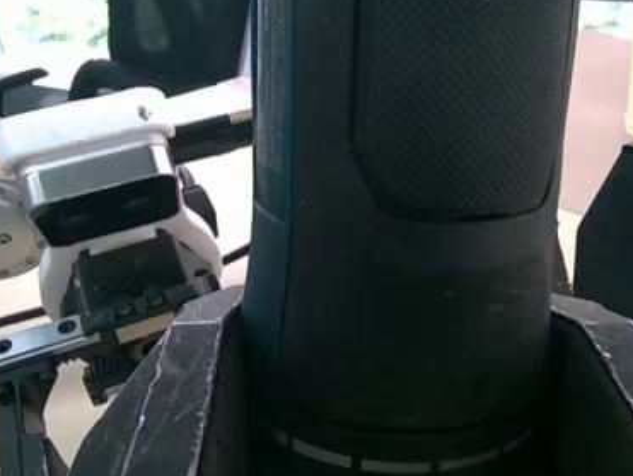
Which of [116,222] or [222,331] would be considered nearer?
[222,331]

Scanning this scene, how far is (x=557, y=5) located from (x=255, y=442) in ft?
0.197

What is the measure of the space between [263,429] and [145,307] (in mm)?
140

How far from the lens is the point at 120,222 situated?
19.3cm

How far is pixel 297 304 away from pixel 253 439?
2.1 cm

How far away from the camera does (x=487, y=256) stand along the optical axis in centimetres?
6.7

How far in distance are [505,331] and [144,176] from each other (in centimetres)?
13.6

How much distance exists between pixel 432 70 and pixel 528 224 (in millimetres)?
19

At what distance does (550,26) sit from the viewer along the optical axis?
0.063 meters

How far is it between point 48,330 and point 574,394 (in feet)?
0.546

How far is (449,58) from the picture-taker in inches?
2.40

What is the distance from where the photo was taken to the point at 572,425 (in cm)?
7.5

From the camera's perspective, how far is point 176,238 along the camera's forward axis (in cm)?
20.5

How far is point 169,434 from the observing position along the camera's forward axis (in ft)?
0.205

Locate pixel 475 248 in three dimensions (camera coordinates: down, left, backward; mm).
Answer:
(1, -16, -66)

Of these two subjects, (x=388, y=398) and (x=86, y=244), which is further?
(x=86, y=244)

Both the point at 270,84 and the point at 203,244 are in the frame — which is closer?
the point at 270,84

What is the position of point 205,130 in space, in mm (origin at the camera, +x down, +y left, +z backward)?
(-33, 34, -206)

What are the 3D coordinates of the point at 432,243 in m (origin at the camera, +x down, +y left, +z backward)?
(0.001, -0.012, -0.066)

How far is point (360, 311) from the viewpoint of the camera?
0.069 meters

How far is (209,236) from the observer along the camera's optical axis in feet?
0.698
